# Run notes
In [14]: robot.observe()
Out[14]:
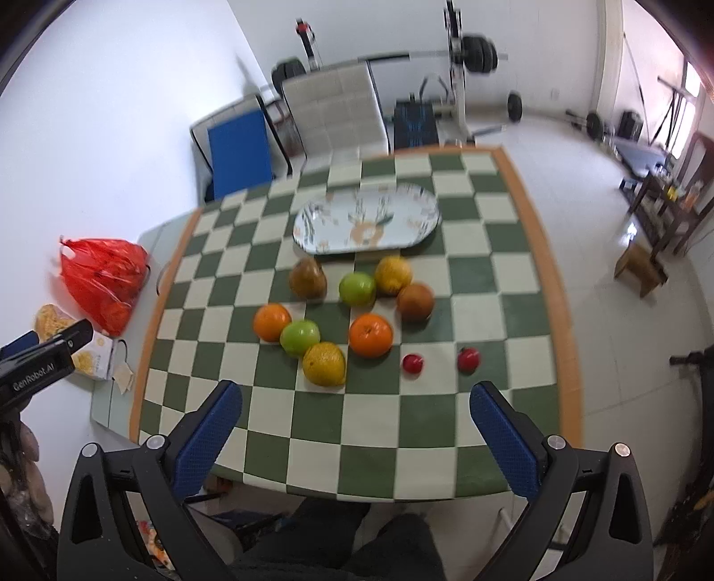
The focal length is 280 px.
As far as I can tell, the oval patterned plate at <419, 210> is 48.8 cm from the camera.
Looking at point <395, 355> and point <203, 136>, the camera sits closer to point <395, 355>.
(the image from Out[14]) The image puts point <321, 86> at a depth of 89.7 cm.
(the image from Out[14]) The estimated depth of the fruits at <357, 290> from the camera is 40.3 cm.
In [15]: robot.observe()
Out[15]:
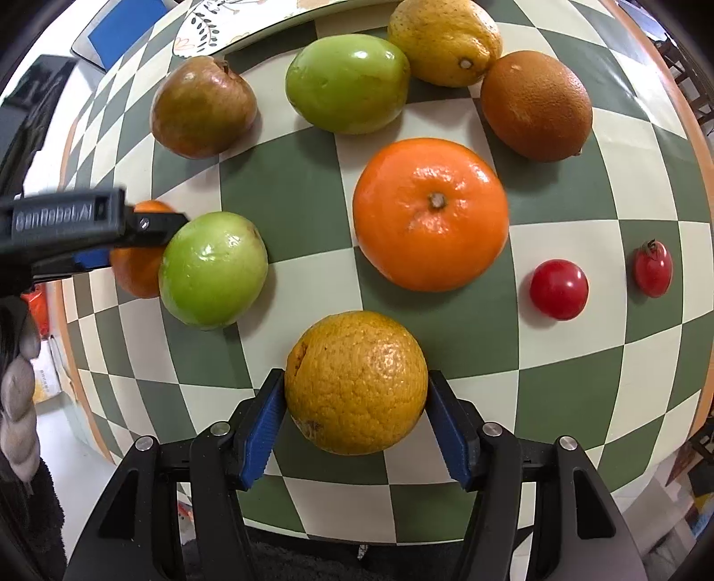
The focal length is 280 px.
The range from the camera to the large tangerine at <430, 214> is 8.2 cm.
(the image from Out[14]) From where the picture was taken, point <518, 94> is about 145.3 cm away.
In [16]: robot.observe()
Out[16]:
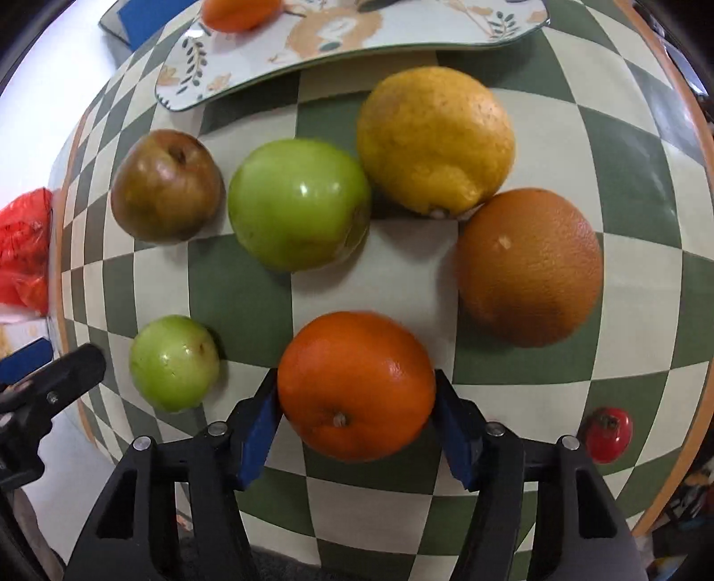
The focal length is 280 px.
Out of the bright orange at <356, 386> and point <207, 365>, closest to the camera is the bright orange at <356, 386>.
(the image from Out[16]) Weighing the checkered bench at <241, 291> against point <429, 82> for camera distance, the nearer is point <429, 82>.
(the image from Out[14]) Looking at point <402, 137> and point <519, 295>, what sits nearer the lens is point <519, 295>.
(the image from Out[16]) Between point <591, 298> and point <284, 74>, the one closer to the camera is point <591, 298>.
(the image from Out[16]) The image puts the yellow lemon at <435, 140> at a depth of 6.7 cm.
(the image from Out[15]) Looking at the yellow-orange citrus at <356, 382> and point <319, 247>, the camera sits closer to the yellow-orange citrus at <356, 382>.
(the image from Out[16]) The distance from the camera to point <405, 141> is 7.1 cm.
